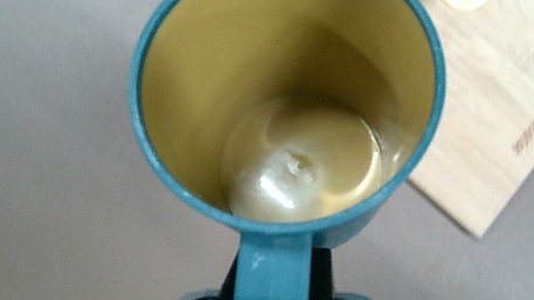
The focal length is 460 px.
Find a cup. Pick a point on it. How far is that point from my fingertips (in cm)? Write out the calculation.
Where the fingertips would meet: pixel (283, 291), depth ≈ 16.4 cm
Cup: pixel (289, 66), depth ≈ 18.2 cm
Forward = object depth - fingertip depth = 18.2 - 16.4 = 1.8 cm
Right of the fingertips ≈ 0.1 cm
Down from the fingertips ≈ -8.3 cm
Total distance = √(forward² + right² + down²) = √(1.8² + 0.1² + (-8.3)²) = 8.5 cm
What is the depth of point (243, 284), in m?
0.118
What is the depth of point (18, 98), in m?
0.404
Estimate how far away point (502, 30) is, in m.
0.448
